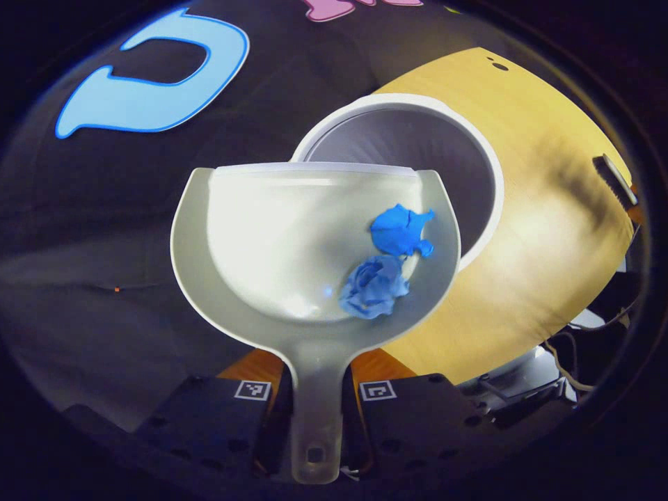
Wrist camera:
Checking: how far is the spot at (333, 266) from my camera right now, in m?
0.143 m.

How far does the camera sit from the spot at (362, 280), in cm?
13.8 cm.

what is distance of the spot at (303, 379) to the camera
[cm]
9.2 cm.

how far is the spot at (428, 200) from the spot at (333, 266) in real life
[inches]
3.4 in.

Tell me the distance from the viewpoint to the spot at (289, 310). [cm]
13.3 cm.

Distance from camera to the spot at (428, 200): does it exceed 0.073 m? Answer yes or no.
Yes.

